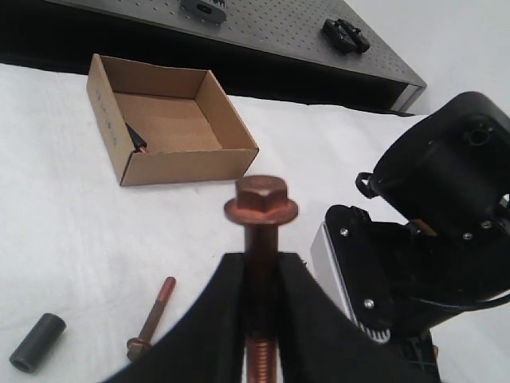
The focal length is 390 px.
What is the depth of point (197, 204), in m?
0.421
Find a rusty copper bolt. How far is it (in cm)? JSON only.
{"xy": [139, 346], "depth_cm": 28.4}
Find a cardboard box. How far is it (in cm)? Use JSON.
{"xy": [199, 140], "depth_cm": 49.0}
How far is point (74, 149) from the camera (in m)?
0.398
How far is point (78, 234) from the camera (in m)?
0.338
